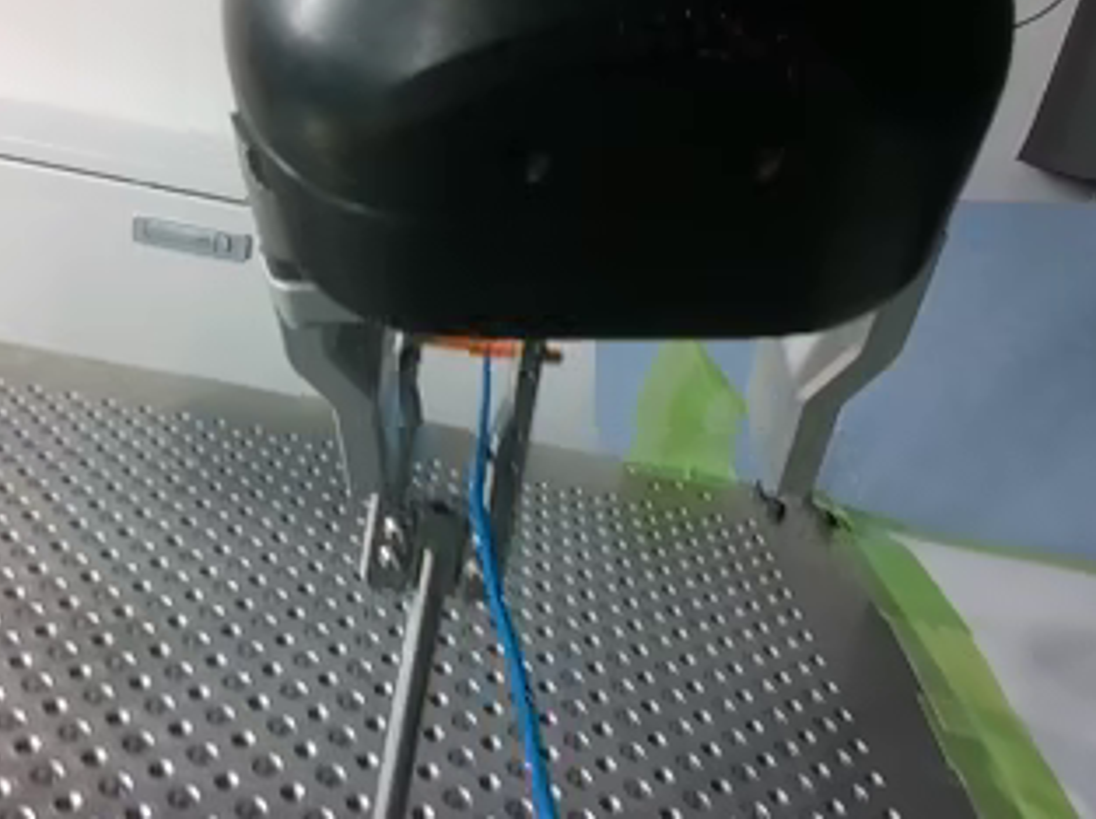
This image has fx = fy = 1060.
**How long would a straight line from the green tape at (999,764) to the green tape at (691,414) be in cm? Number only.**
29.8

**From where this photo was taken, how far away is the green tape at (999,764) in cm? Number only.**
41.2

